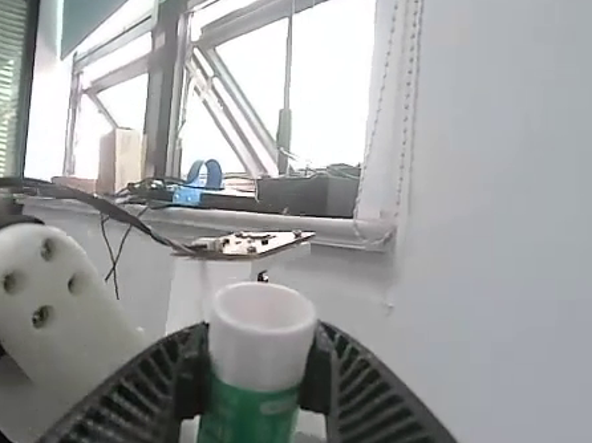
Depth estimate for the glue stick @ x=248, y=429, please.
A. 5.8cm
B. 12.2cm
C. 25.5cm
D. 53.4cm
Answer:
B.
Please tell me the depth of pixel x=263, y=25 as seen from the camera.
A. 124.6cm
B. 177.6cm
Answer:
A.
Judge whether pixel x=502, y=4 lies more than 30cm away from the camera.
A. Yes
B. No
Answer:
A.
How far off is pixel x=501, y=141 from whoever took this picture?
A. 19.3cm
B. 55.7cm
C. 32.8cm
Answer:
B.
